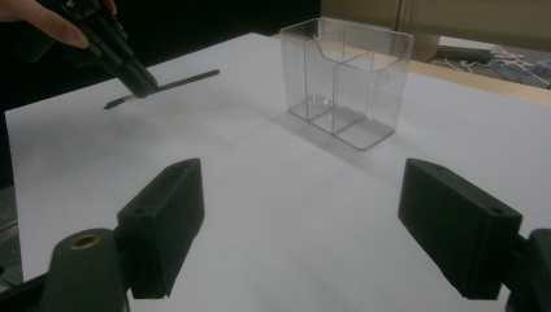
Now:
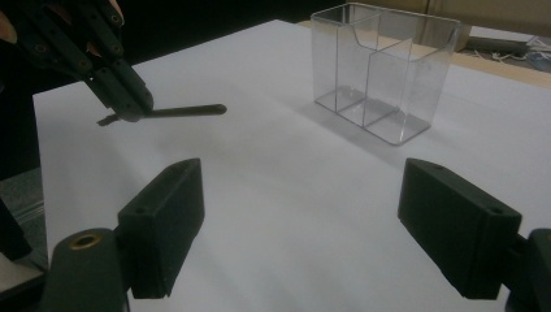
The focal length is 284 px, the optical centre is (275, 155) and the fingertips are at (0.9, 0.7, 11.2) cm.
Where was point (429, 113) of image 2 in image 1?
[393, 119]
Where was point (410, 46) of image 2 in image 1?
[371, 57]
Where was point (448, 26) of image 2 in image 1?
[403, 39]
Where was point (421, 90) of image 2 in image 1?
[383, 97]
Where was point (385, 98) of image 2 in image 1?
[351, 106]
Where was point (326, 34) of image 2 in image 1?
[295, 48]
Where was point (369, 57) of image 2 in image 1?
[334, 69]
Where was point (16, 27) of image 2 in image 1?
out of view
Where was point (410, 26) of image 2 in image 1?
[370, 40]
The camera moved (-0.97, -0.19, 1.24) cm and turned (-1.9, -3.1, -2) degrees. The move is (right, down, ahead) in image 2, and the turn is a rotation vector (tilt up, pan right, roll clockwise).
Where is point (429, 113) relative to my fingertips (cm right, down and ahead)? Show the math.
Same point in image 1: (393, 119)
Lens distortion: small
Corrected for the turn = (393, 119) rotated by (1.9, 3.1, 2) degrees = (413, 113)
Disparity in x = 413 - 429 = -16 px
Pixels from centre = 413 - 275 = 138 px
Depth = (focal length * move right - pixels from centre * move ahead) / disparity = (284 * (-0.97) - 138 * 1.24) / (-16) = (-275.48 - 171.12) / (-16) = -446.6 / (-16) = 27.9 cm
Right of the camera: about 15.3 cm
Down from the camera: about -4.2 cm
From the fingertips = (right, down, depth) - fingertips = (15.3, -4.2, 27.9) - (0.9, 0.7, 11.2) = (14.4, -4.9, 16.7) cm
Between the fingers? no
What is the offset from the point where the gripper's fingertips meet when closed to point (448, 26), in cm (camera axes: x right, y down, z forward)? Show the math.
Same point in image 1: (403, 39)
Lens distortion: small
Corrected for the turn = (403, 39) rotated by (1.9, 3.1, 2) degrees = (428, 30)
Disparity in x = 428 - 448 = -20 px
Pixels from centre = 428 - 275 = 153 px
Depth = (focal length * move right - pixels from centre * move ahead) / disparity = (284 * (-0.97) - 153 * 1.24) / (-20) = (-275.48 - 189.72) / (-20) = -465.2 / (-20) = 23.3 cm
Right of the camera: about 14.5 cm
Down from the camera: about -10.7 cm
From the fingertips = (right, down, depth) - fingertips = (14.5, -10.7, 23.3) - (0.9, 0.7, 11.2) = (13.6, -11.4, 12.1) cm
Between the fingers? no
